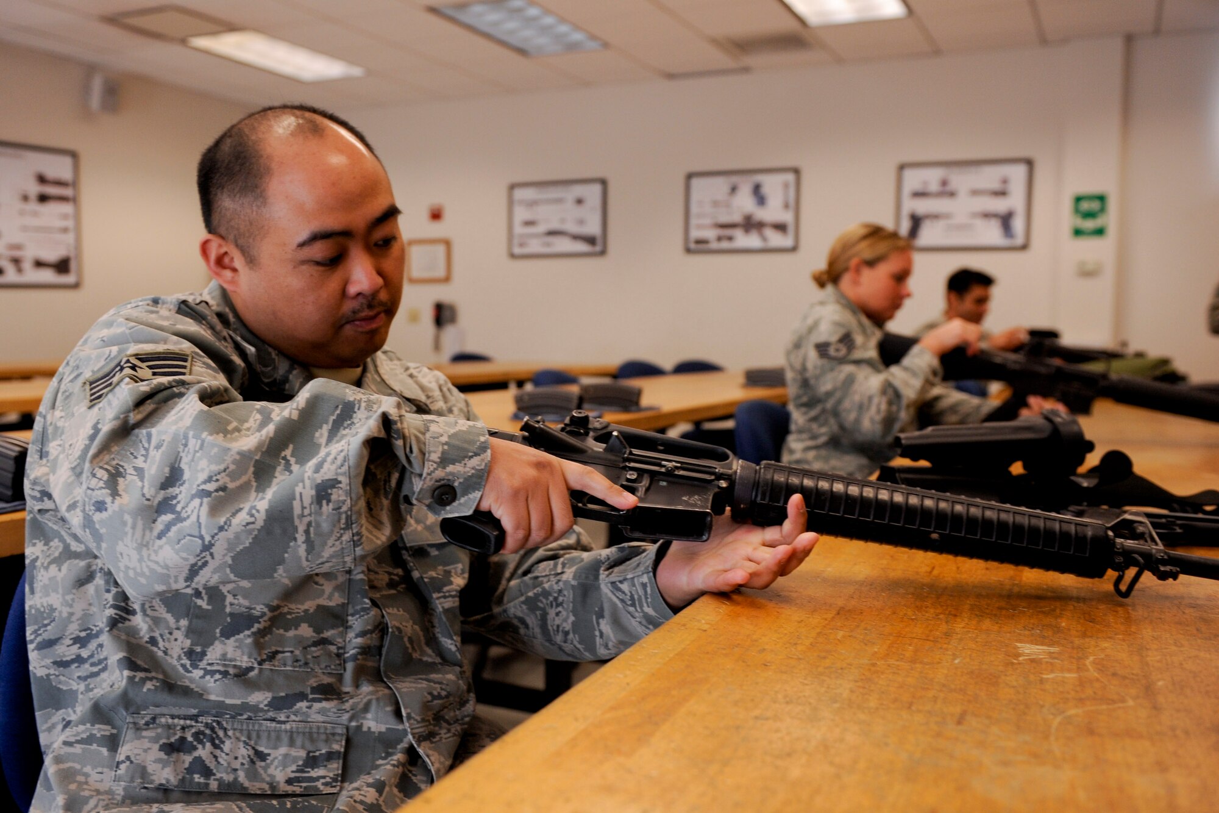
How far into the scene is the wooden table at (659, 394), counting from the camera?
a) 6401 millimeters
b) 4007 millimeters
b
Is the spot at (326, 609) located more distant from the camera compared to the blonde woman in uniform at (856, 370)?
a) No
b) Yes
a
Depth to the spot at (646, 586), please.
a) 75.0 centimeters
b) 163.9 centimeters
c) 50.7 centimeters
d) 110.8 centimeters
b
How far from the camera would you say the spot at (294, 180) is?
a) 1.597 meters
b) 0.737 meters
a
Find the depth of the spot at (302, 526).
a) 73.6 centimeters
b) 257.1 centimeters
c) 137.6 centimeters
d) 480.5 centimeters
c
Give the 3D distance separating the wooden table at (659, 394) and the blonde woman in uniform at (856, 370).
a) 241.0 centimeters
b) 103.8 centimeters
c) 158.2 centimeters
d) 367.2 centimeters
b
